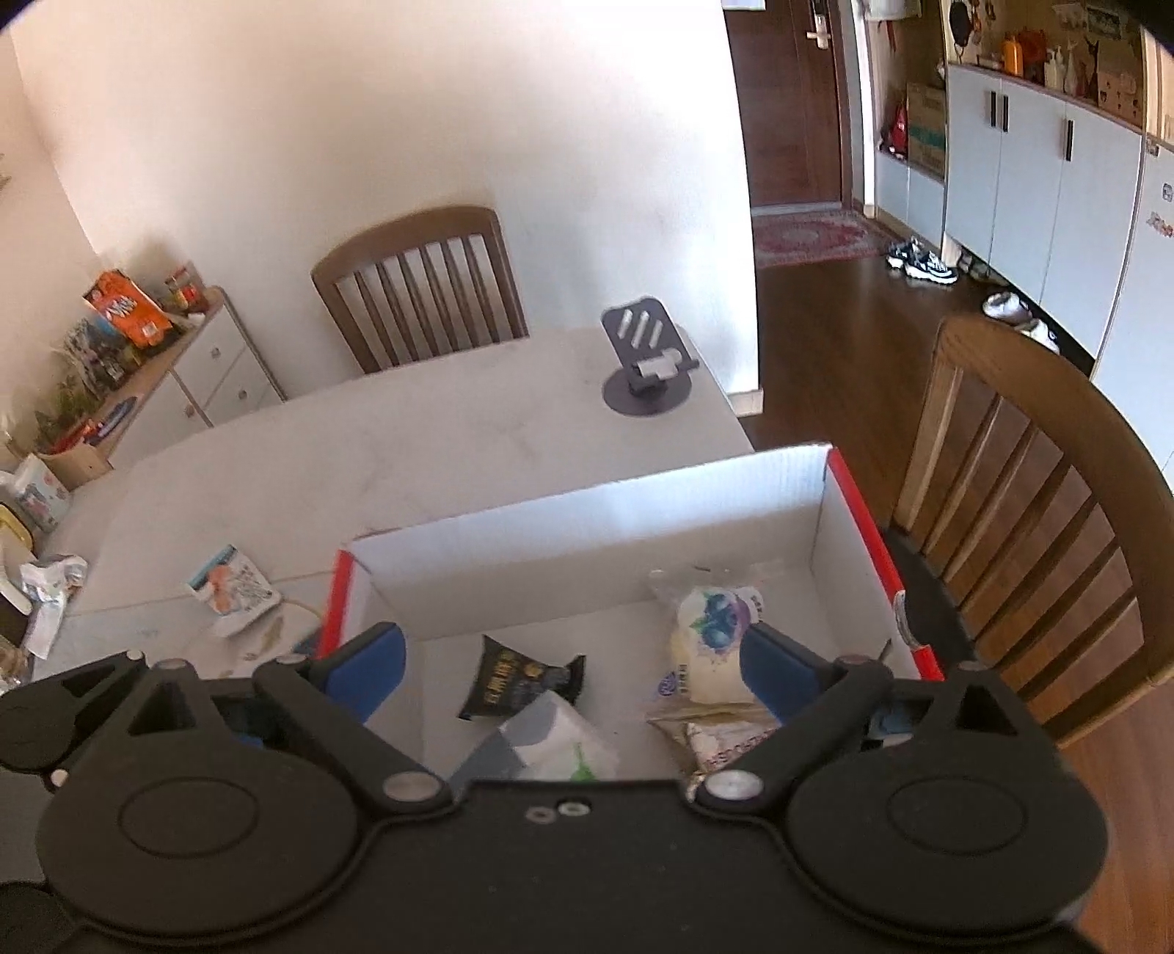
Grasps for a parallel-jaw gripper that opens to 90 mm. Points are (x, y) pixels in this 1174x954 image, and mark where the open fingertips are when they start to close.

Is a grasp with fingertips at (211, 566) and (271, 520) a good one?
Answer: No

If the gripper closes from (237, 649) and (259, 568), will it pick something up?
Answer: No

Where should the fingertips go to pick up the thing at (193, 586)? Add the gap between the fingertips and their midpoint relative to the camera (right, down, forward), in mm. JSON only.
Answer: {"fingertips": [[199, 607], [252, 553]], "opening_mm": 79, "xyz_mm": [-338, 76, 447]}

